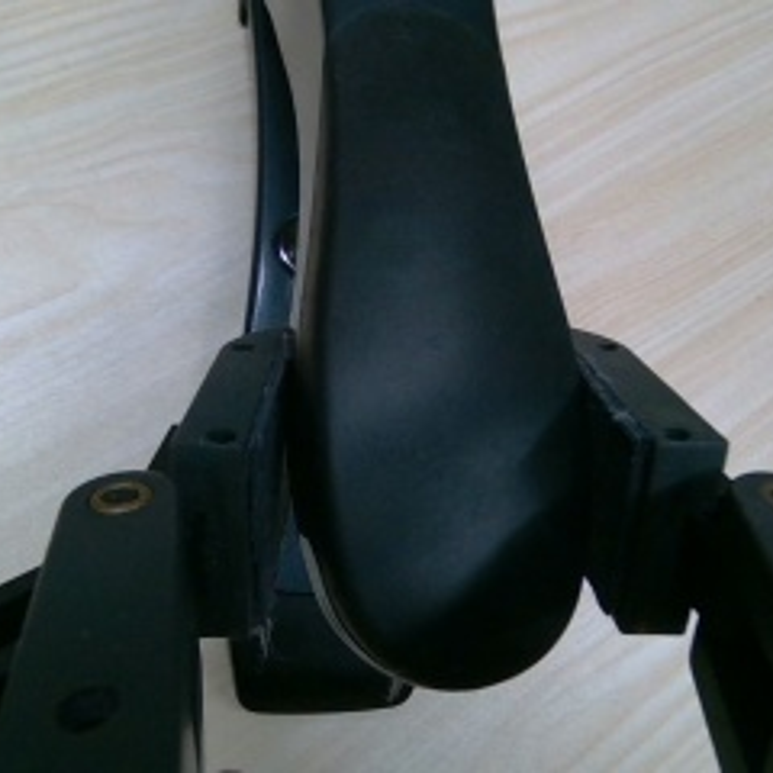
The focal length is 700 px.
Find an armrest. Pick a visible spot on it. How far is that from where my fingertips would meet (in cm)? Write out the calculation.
Where the fingertips would meet: pixel (435, 398), depth ≈ 11.2 cm
Armrest: pixel (433, 372), depth ≈ 9.0 cm
Ahead = object depth - fingertip depth = 9.0 - 11.2 = -2.2 cm
Right of the fingertips ≈ -0.2 cm
Down from the fingertips ≈ -0.4 cm
Distance = sqrt(ahead^2 + right^2 + down^2) = sqrt((-2.2)^2 + (-0.2)^2 + (-0.4)^2) = 2.2 cm
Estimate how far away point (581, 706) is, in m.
0.169
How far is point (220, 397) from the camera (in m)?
0.088
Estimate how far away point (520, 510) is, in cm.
8.7
